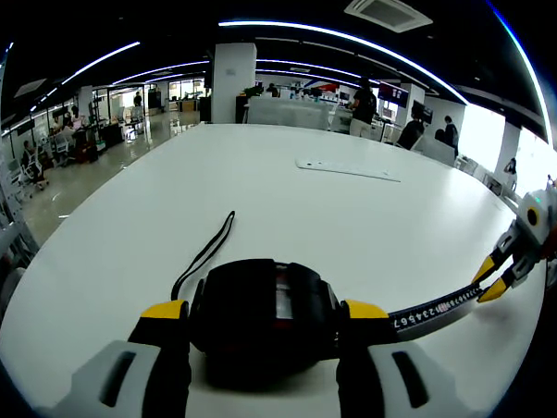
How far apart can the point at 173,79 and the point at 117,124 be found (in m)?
2.416

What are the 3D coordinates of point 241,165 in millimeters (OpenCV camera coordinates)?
(-84, -99, 426)

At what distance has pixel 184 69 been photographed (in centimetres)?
427.2

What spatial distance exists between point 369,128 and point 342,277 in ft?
10.130

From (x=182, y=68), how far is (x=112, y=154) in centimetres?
355.4

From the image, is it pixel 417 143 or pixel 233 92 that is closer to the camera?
pixel 417 143

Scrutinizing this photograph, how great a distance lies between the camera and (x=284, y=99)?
3.199 feet

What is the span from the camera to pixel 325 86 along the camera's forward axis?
17.256ft

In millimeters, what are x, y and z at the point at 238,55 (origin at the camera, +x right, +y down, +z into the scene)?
(-1016, -4075, 3888)

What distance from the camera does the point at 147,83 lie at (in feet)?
13.244

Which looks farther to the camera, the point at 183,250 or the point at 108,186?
the point at 108,186

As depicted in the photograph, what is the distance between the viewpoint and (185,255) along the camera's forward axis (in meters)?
0.193

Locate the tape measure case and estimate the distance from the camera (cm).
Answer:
[262,304], 7.4 cm

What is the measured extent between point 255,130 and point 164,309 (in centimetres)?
80.3

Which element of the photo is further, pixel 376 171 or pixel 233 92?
pixel 233 92

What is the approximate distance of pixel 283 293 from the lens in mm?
80

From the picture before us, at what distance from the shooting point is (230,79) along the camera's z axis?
4205 millimetres

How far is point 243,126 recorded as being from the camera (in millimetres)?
882
